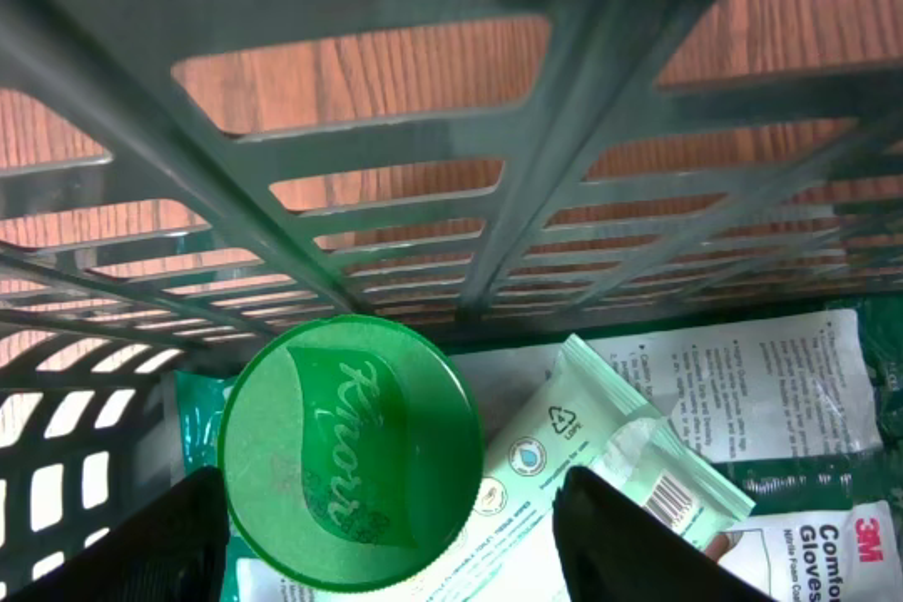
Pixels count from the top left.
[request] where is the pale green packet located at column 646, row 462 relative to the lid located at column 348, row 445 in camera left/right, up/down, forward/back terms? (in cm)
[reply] 10.1 to the right, 2.1 down, 5.7 forward
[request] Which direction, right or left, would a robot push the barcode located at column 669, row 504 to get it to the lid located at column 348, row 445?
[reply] left
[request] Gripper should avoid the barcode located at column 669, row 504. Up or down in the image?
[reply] up
